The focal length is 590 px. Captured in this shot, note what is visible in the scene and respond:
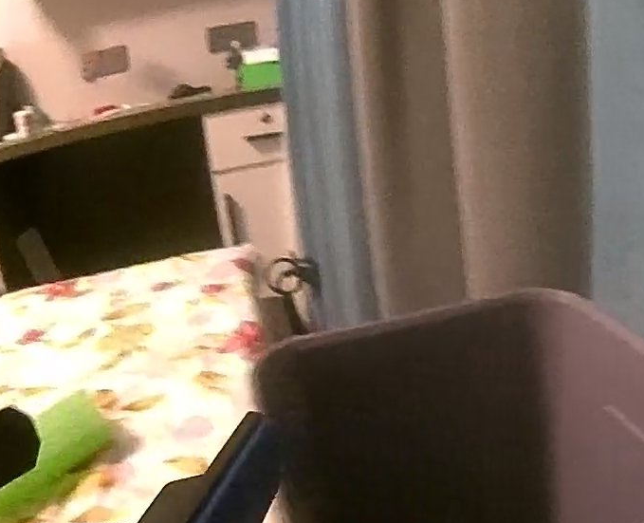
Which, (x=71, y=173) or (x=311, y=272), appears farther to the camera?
(x=71, y=173)

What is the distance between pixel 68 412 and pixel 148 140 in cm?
129.8

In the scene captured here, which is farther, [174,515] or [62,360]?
[62,360]

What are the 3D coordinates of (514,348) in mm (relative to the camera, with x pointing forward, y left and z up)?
(397, -135, -62)

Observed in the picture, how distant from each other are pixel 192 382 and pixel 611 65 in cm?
35.4

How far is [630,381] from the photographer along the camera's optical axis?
31.6cm

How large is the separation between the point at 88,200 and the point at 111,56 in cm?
53.5

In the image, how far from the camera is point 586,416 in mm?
370

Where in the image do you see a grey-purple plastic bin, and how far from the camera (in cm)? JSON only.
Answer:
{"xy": [525, 460], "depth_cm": 42.0}

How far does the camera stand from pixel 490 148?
15.59 inches

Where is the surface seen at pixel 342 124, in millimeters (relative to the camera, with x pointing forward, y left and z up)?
(611, -18, 143)

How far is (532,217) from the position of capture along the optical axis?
39.4 cm

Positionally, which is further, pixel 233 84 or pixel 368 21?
pixel 233 84

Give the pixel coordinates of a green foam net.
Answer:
[41, 460]

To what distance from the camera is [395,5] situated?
456 mm

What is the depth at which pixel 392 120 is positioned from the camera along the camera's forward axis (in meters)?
0.490

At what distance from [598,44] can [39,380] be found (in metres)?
0.498

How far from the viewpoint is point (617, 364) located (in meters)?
0.326

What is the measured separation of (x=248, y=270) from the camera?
65.2 cm
